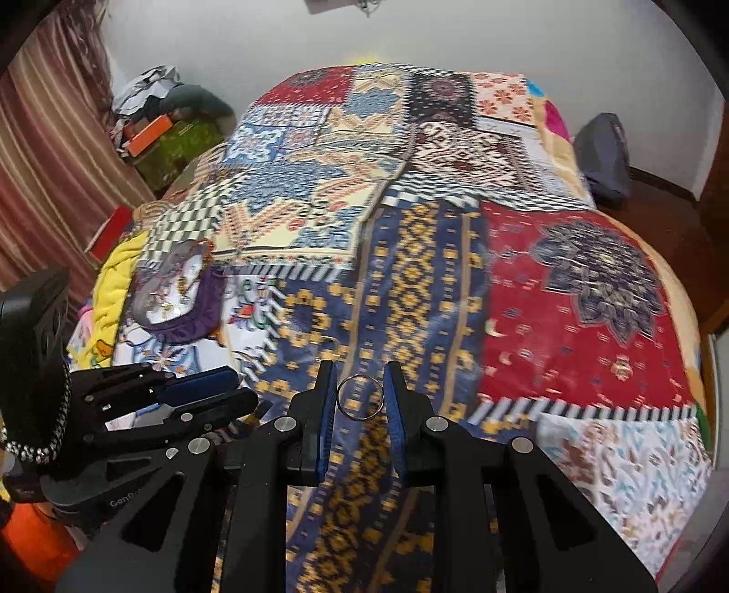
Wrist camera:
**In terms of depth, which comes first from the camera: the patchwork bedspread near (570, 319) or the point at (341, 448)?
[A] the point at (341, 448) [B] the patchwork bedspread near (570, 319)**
B

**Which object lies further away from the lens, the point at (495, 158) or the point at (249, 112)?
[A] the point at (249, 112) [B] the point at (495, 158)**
A

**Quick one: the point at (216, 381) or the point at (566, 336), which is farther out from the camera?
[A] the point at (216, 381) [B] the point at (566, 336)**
A

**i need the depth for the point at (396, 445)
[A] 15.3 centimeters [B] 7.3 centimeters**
B

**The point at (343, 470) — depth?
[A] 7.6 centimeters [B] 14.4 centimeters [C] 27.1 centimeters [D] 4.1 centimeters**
B

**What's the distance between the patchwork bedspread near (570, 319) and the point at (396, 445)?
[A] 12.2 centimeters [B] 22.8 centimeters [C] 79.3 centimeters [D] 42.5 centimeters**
A

